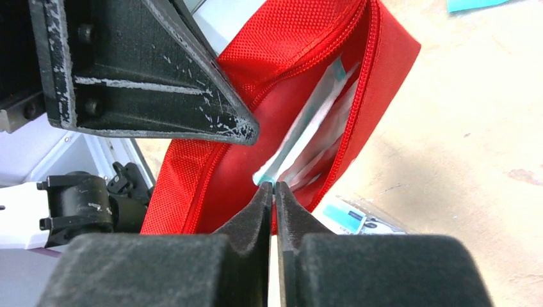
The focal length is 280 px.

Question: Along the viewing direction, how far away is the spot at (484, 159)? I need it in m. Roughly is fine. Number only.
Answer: 0.29

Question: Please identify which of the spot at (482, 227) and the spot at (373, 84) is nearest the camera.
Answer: spot at (373, 84)

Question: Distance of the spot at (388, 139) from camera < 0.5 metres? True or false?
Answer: True

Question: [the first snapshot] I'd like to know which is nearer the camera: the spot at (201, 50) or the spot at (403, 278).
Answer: spot at (403, 278)

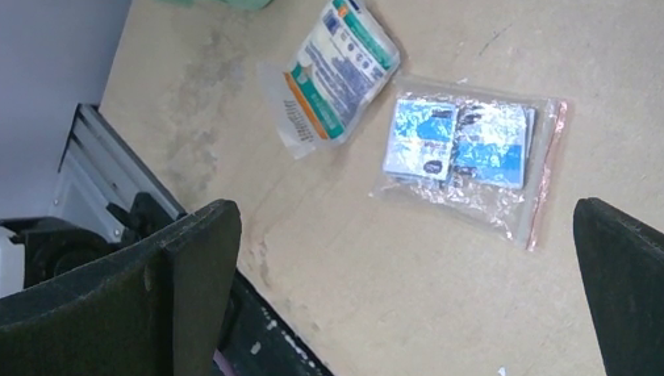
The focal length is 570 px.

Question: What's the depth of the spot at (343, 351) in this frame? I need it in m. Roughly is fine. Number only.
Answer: 0.44

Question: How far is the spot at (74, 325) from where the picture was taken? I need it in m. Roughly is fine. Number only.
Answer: 0.08

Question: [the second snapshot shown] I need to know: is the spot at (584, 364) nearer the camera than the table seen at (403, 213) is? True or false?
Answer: True

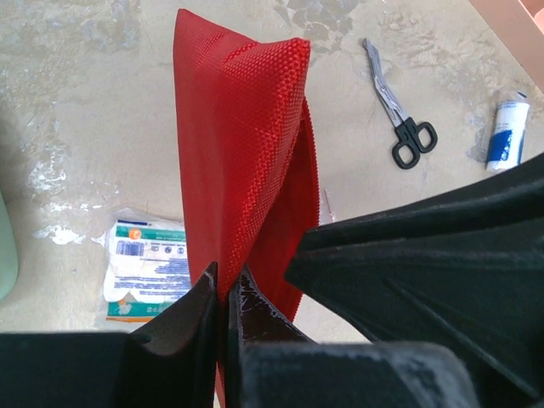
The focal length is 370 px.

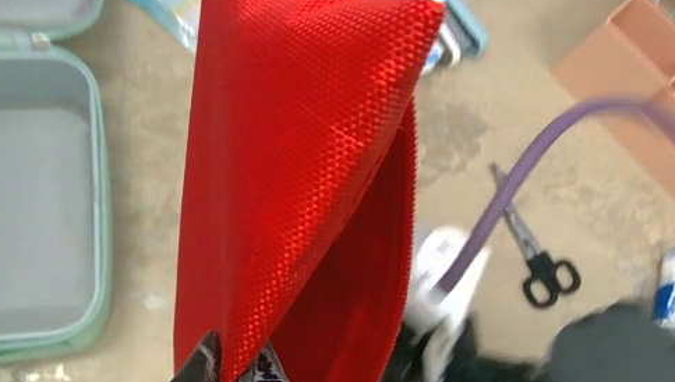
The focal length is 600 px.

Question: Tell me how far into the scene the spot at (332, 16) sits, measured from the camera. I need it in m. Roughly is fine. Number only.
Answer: 0.10

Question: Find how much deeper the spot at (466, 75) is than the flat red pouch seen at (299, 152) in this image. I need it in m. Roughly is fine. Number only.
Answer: 0.55

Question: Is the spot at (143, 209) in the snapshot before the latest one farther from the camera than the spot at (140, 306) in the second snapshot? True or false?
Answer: True

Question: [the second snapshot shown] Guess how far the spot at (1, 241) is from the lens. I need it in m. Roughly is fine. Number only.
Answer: 0.46

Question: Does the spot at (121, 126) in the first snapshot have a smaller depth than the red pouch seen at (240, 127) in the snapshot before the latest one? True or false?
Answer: False

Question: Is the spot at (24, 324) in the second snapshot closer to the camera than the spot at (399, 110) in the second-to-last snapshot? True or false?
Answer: True

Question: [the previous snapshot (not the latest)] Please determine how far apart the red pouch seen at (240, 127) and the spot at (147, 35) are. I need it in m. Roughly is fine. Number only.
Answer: 0.28

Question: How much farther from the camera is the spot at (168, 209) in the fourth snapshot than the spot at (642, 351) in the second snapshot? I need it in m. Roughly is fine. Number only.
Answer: 0.41

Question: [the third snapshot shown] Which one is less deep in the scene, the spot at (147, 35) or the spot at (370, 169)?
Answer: spot at (147, 35)

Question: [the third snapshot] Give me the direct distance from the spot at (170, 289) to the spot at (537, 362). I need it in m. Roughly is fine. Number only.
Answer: 0.28

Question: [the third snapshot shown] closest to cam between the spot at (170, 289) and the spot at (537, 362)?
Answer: spot at (537, 362)

